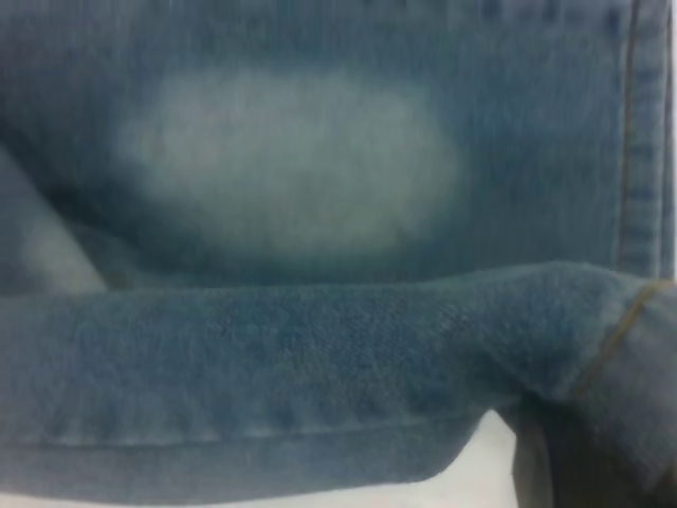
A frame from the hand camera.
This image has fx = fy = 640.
In camera coordinates, the surface at column 672, row 212 has a depth of 30 cm.
In camera coordinates, the surface at column 564, row 249 has a depth of 30 cm.
In camera coordinates, the surface at column 573, row 251 has a depth of 30 cm.
A string stretched from the surface at column 672, row 212 to the surface at column 564, row 249 would measure 5 cm.
